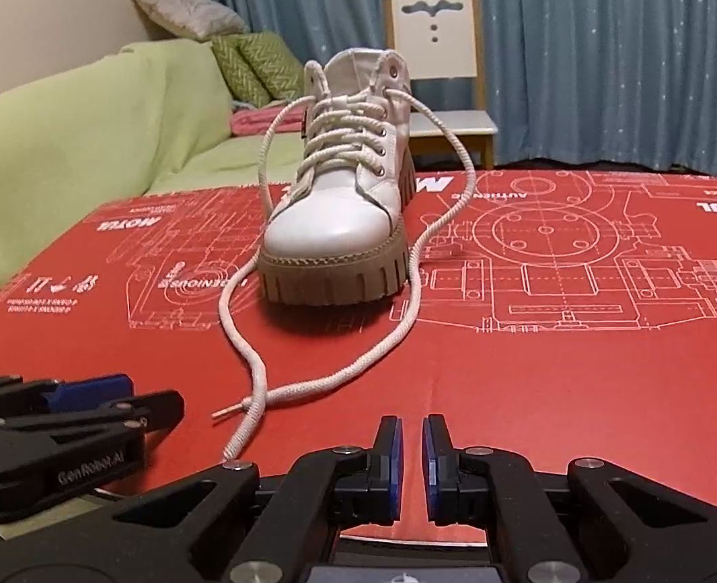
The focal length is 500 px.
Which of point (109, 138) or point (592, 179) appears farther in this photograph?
point (109, 138)

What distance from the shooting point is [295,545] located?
0.213 ft

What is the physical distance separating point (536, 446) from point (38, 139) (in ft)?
4.320

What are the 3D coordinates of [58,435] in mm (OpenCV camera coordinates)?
(-114, 52, 159)

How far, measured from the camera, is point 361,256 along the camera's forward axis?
0.298m

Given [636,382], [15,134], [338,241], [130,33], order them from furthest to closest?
[130,33]
[15,134]
[338,241]
[636,382]

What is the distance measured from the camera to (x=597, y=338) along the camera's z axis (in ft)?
0.868

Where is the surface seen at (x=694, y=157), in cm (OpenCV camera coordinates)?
(179.3, -75.8, 221.2)

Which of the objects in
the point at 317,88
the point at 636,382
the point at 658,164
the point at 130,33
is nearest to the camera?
the point at 636,382

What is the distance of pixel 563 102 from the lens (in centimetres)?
226.8

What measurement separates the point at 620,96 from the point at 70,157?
242.3 cm

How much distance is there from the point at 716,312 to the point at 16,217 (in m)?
1.298

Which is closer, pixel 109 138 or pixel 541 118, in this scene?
pixel 109 138

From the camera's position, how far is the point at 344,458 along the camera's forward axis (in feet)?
0.344

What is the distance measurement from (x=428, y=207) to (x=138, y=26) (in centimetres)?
206.9

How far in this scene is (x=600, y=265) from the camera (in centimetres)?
32.7

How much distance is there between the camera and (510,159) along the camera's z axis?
8.147 feet

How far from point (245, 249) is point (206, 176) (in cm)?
127.8

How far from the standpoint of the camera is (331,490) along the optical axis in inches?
3.71

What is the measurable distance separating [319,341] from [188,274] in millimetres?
161

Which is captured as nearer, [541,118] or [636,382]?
[636,382]

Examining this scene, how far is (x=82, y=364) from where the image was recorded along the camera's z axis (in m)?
0.313

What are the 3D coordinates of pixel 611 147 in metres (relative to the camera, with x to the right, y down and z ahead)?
(1.320, -0.785, 2.353)
